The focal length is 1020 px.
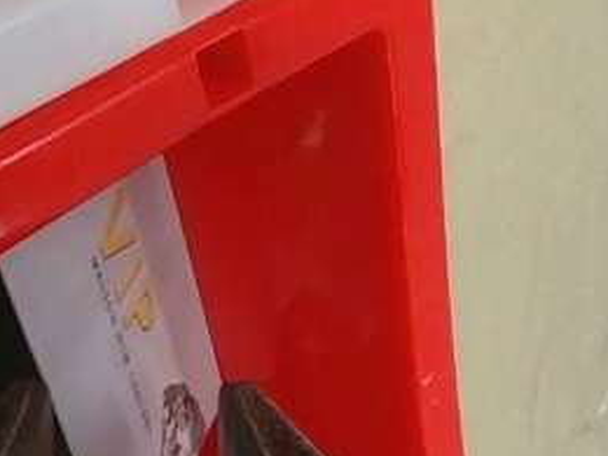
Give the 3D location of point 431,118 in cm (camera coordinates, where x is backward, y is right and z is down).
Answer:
(-14.2, 1.6, -1.4)

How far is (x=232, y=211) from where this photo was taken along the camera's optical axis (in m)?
0.174

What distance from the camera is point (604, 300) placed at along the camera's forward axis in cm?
38.1

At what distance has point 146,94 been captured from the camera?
105 mm

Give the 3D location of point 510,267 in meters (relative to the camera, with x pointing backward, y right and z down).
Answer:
(-0.328, 0.062, 0.013)

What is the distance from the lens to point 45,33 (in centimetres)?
9.7

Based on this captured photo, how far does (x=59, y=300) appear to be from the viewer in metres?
0.160

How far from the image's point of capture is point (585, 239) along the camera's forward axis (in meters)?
0.357

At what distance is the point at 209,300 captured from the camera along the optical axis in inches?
7.59

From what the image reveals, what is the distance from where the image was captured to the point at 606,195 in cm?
35.6

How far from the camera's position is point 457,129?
11.25 inches

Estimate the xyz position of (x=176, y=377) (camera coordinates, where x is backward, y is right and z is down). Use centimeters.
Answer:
(-18.7, -2.4, 2.8)
